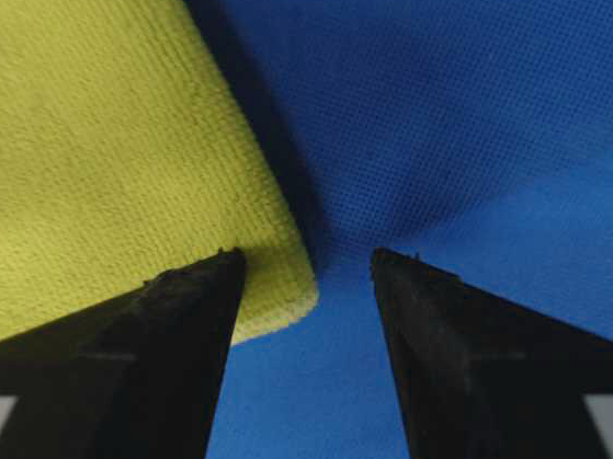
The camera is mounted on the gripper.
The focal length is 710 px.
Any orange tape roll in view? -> No
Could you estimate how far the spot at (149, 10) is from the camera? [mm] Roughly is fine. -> 145 mm
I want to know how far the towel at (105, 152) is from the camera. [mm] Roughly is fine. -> 150 mm
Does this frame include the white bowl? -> No
